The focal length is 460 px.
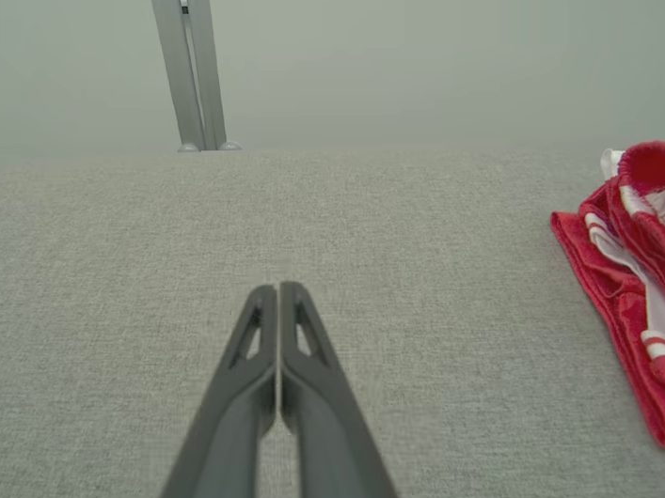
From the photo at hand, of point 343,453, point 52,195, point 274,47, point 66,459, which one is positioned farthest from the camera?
point 274,47

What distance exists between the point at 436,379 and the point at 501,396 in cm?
2.9

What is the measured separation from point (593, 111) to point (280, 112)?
461 mm

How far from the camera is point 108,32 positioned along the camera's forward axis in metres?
0.62

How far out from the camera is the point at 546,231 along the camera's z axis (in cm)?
33.3

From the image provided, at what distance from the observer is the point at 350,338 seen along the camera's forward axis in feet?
0.81

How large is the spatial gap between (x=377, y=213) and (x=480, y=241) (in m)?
0.07

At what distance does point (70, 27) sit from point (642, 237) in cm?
70.4

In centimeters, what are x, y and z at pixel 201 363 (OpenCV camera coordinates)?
(-6.6, 5.8, 22.8)

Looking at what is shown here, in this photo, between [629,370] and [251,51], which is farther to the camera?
[251,51]

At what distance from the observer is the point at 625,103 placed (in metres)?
0.74

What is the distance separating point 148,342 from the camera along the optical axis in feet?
0.78

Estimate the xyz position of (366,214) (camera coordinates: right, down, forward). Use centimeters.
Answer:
(2.3, -2.4, 33.9)

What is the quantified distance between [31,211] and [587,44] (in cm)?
71.9

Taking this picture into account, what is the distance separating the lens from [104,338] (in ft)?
0.77

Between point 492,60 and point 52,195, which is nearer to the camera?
point 52,195

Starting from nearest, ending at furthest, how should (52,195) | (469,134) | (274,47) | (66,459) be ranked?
(66,459) < (52,195) < (274,47) < (469,134)

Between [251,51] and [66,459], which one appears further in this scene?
[251,51]

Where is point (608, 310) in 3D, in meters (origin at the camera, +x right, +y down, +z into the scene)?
(0.144, 0.033, 0.267)

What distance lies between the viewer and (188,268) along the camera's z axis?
0.28 m

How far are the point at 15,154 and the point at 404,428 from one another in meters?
0.80

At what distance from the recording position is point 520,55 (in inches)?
27.04

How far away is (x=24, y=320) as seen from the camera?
24.2 centimetres
